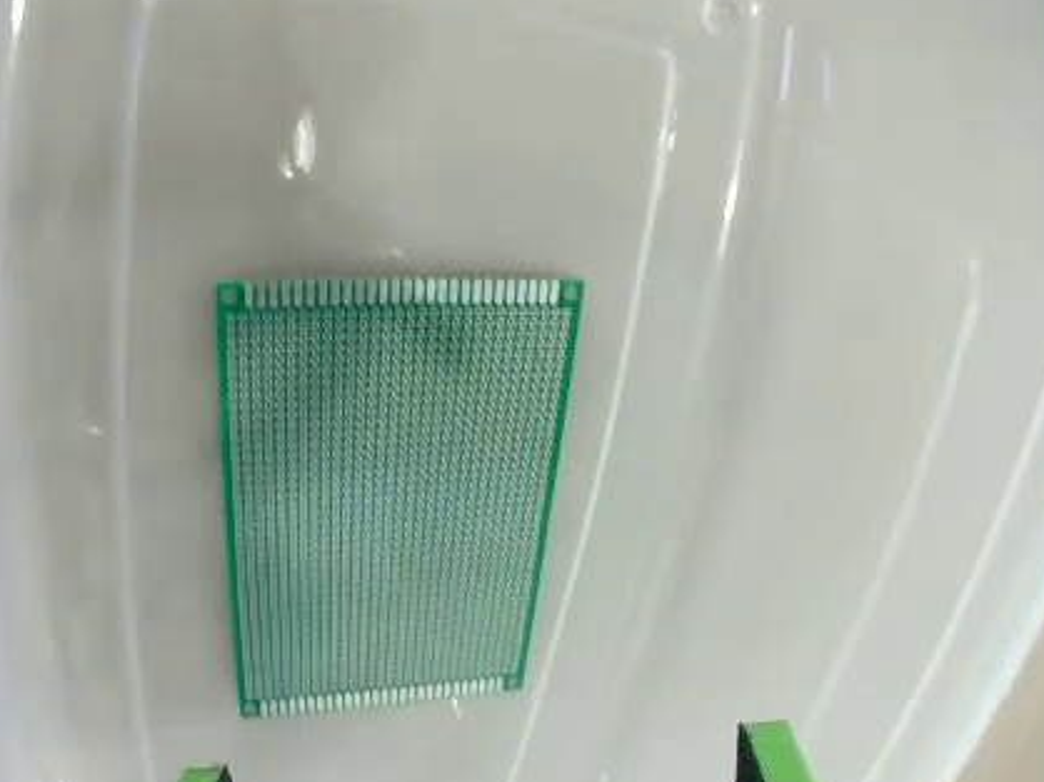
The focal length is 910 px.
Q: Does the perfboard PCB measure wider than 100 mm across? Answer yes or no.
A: No.
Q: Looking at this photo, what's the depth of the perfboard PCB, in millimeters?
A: Depth: 219 mm.
